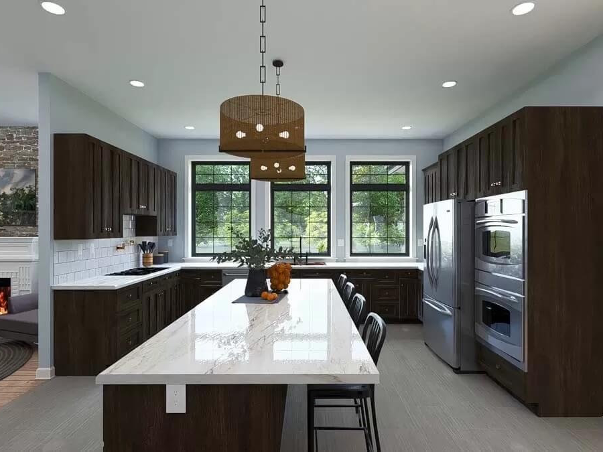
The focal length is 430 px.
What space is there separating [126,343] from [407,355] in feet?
9.92

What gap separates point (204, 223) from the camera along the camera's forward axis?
7.17 metres

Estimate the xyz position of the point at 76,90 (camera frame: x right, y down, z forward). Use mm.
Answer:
(-2338, -1412, 4530)

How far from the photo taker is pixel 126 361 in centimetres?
181

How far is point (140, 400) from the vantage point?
1666 millimetres

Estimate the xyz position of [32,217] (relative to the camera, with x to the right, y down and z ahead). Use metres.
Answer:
(-3.77, -0.12, 6.14)

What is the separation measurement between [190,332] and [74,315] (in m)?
2.43

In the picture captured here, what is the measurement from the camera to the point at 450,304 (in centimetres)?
440

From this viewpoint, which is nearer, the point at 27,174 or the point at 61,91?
the point at 61,91

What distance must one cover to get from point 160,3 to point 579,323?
3680mm

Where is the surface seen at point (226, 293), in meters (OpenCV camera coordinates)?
(-0.63, 0.57, 3.68)

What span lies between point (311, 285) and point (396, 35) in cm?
237

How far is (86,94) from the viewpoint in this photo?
186 inches

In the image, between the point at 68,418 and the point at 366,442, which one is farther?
the point at 68,418

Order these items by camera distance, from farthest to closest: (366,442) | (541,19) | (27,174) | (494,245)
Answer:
(27,174)
(494,245)
(541,19)
(366,442)

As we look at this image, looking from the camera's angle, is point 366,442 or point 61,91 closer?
point 366,442

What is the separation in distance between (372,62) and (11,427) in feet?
12.9

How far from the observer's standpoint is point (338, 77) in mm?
4139

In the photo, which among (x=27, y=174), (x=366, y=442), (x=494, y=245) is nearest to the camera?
(x=366, y=442)

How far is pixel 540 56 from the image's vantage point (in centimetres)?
364

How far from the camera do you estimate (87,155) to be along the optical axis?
4.16m

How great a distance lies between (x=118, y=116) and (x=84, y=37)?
237 centimetres

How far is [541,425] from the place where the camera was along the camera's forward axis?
3052mm
